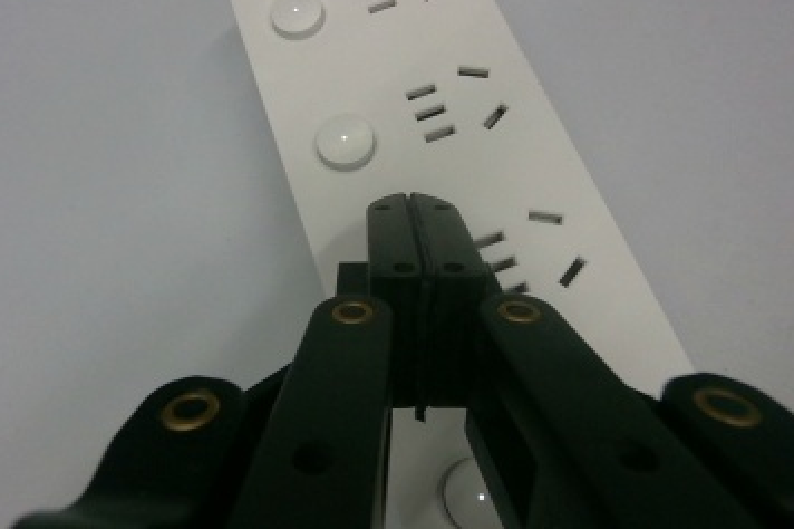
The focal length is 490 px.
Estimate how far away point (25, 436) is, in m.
0.138
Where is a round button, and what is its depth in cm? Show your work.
Pixel: (297, 16)
Edges: (273, 16), (324, 16)
Apparent size = 324 - 273 = 51 px
Real size ≈ 1.4 cm
Depth = focal length * real size / apparent size = 490 * 1.4 / 51 = 13.5 cm
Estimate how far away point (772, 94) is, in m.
0.149
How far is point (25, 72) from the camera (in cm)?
17.6
